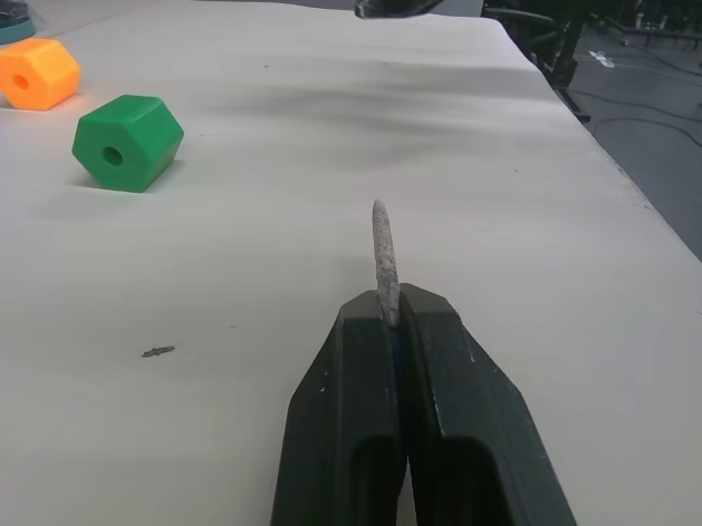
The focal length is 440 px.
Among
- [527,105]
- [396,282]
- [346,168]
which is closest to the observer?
[396,282]

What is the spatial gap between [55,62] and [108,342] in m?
0.195

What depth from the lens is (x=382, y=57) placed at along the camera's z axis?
13.65 inches

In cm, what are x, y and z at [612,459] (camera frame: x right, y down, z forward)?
(5.7, 4.3, 9.6)

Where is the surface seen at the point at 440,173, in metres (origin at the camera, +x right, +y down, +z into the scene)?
(0.040, -0.041, 0.198)

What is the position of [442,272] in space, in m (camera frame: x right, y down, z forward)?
(0.030, 0.003, 0.143)

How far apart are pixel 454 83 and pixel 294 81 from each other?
11.2 centimetres

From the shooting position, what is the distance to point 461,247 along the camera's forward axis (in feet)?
0.504

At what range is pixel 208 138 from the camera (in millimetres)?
214

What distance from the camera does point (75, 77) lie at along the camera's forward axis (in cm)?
24.3

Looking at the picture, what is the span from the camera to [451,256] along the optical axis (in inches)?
5.88

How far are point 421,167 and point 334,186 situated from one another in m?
0.045

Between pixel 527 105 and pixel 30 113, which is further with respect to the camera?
pixel 527 105

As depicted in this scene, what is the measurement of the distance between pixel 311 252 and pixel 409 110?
5.77 inches

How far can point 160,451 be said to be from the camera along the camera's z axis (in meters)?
0.092

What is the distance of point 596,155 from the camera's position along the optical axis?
221mm

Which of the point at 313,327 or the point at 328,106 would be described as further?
the point at 328,106

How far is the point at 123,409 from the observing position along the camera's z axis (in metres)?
0.100

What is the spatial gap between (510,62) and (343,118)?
0.632 ft

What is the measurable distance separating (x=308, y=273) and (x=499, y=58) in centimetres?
31.4

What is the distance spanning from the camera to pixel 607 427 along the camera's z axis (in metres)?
0.102

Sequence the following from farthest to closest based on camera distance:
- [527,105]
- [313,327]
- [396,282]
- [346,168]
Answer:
[527,105], [346,168], [313,327], [396,282]

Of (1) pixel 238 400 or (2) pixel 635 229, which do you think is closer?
(1) pixel 238 400
